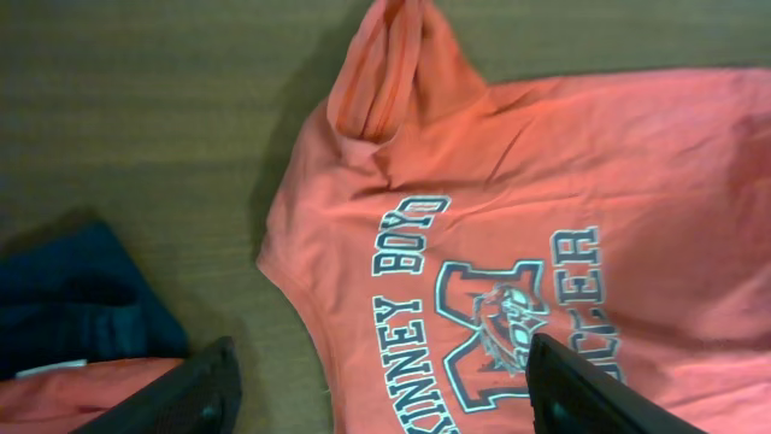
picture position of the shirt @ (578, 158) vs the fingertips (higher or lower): higher
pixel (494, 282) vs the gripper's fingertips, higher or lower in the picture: higher
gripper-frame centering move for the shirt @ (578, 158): right 19.1 centimetres, down 4.6 centimetres
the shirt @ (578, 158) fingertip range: 36.2 centimetres
